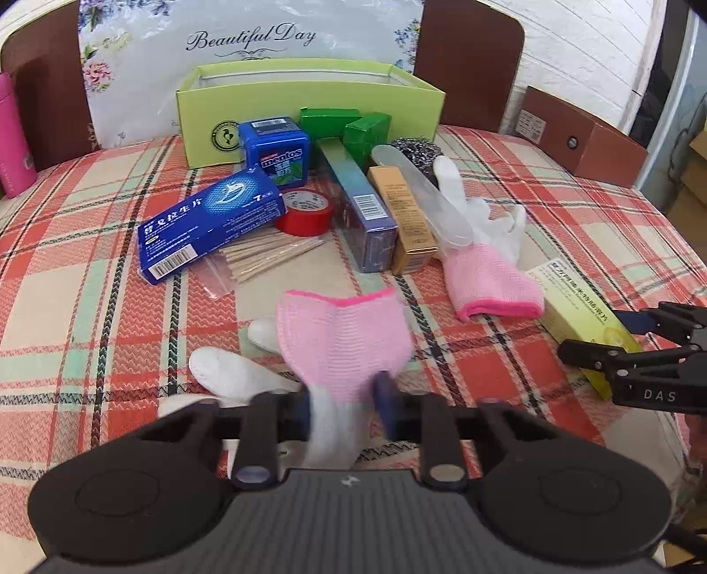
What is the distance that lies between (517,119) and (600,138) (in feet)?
0.620

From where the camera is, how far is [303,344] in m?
0.142

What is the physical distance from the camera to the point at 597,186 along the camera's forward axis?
0.452 metres

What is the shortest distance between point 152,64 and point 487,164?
478mm

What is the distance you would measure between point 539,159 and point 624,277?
0.269m

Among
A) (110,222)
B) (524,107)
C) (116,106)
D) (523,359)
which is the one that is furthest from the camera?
(524,107)

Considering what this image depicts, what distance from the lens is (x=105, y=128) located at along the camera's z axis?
0.329 metres

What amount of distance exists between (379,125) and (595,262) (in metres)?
0.282

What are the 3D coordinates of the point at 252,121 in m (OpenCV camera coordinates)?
(-0.093, -0.172, 0.275)

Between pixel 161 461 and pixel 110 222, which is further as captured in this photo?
pixel 110 222

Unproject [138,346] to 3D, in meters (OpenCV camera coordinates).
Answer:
(-0.128, 0.029, 0.169)

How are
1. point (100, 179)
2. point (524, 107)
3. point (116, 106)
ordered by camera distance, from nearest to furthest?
point (100, 179), point (116, 106), point (524, 107)

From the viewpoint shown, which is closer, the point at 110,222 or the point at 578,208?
the point at 110,222

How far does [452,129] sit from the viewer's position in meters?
0.464

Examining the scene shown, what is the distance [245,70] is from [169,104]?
116 mm

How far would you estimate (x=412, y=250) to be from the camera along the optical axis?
20.9 cm

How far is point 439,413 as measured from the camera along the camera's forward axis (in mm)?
88

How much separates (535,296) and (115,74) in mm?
539

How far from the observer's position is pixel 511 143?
470mm

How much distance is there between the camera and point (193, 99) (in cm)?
23.8

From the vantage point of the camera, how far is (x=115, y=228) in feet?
0.760

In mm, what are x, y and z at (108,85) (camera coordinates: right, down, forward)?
(-326, -291, 283)

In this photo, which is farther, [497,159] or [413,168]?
[497,159]
